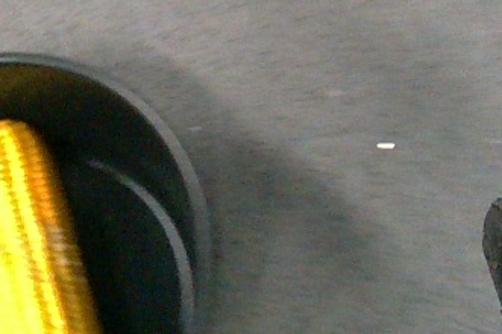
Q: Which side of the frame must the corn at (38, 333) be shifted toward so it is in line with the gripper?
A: Right
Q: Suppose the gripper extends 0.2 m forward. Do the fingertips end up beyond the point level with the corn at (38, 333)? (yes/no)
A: Yes
